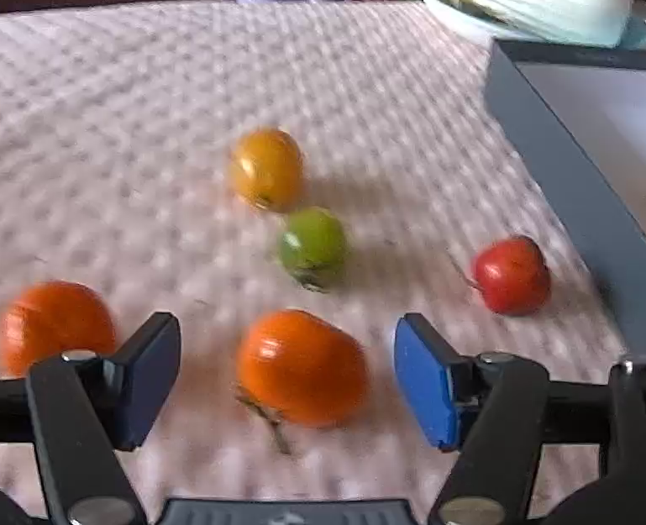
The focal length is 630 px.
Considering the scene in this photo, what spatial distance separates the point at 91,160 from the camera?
0.980 ft

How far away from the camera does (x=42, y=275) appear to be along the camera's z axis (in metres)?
0.236

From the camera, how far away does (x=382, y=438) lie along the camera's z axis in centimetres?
19.7

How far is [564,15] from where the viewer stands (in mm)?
425

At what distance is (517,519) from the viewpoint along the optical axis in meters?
0.063

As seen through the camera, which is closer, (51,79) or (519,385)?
(519,385)

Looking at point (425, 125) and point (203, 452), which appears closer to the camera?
point (203, 452)

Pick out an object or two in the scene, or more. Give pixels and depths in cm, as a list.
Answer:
- orange stemmed persimmon-like fruit (301, 365): 17.9 cm

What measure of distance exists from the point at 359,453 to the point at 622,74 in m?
0.326

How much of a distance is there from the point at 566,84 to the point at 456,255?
0.184m

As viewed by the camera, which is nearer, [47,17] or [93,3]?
[47,17]

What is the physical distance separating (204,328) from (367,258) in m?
0.076

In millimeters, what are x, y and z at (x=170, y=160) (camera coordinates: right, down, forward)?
(-76, -50, 303)

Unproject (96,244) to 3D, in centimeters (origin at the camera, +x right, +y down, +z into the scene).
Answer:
(-9.6, -0.6, 25.4)

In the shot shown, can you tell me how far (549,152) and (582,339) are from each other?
10.3cm

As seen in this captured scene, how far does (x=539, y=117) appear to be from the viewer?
11.74 inches

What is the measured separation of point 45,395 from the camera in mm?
88

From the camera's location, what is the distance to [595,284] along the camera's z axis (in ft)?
0.838
